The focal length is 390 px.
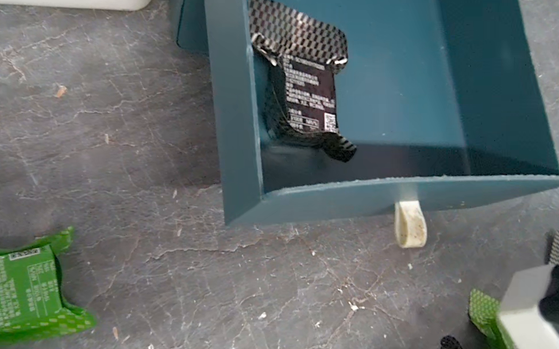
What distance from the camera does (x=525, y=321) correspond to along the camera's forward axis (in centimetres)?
16.4

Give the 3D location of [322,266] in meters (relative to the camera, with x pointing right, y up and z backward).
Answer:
(0.032, -0.064, -0.278)

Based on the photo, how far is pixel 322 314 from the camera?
26.5 centimetres

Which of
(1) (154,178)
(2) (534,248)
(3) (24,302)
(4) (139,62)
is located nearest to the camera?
(3) (24,302)

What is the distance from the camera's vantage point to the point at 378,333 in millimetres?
276

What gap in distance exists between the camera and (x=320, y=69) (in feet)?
0.71

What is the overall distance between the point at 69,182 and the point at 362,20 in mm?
208

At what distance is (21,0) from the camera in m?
0.25

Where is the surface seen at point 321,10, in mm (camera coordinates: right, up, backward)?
(26, 94, -248)

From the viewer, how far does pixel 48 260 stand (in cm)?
20.2

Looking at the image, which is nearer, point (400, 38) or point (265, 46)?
point (265, 46)

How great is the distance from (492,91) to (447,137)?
37 mm

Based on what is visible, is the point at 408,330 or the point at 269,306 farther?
the point at 408,330

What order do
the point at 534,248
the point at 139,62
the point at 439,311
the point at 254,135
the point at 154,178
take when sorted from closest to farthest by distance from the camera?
the point at 254,135, the point at 154,178, the point at 139,62, the point at 439,311, the point at 534,248

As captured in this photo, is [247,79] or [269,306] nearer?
[247,79]

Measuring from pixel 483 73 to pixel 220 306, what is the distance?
0.739ft

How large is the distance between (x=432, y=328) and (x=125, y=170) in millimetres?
254

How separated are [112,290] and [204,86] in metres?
0.15

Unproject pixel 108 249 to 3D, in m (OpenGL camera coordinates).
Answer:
(-0.103, -0.043, -0.230)

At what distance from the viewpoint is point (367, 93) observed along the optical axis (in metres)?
0.25

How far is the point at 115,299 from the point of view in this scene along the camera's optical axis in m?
0.22

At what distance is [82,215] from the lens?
23.2 cm

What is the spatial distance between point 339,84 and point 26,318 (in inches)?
8.22
